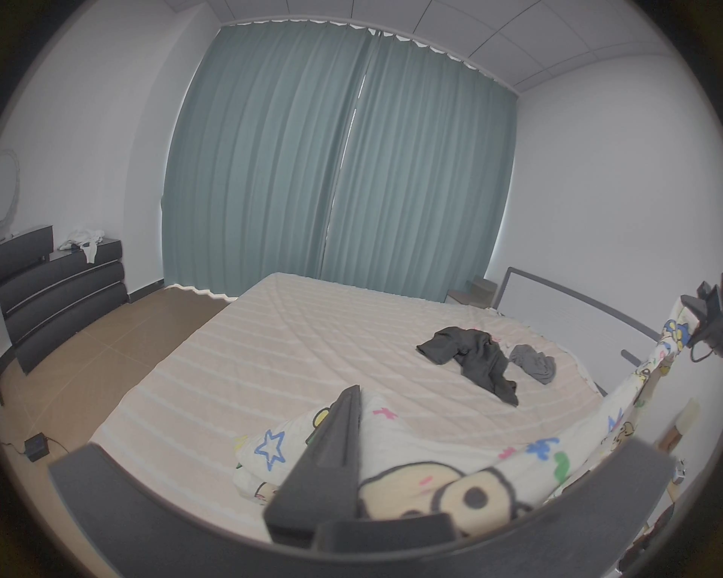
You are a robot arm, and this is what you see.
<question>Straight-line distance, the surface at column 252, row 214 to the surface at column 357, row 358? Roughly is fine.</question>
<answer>My estimate is 58 in.</answer>
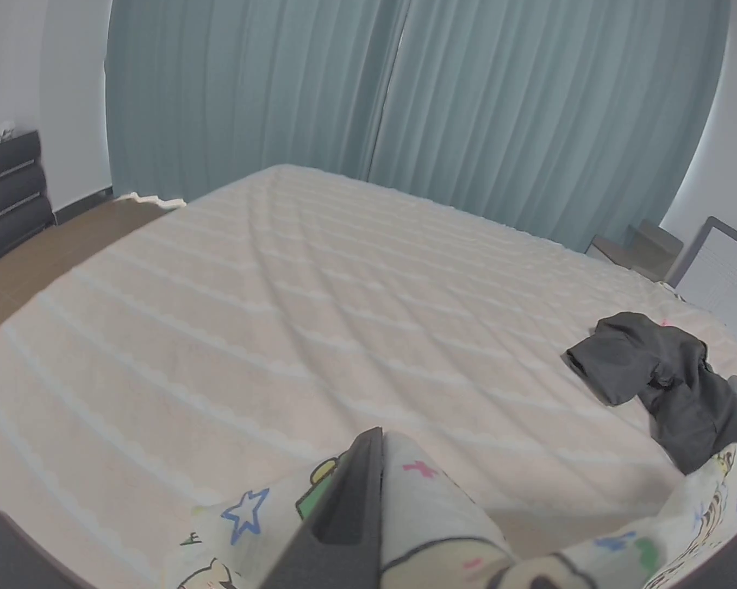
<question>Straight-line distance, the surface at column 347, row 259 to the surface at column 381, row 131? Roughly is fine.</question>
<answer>My estimate is 34 in.</answer>
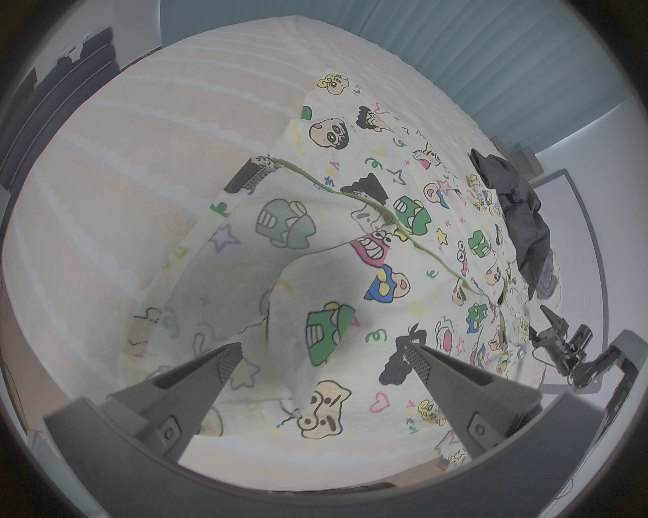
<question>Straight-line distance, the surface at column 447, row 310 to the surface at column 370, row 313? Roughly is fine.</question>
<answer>My estimate is 4 in.</answer>
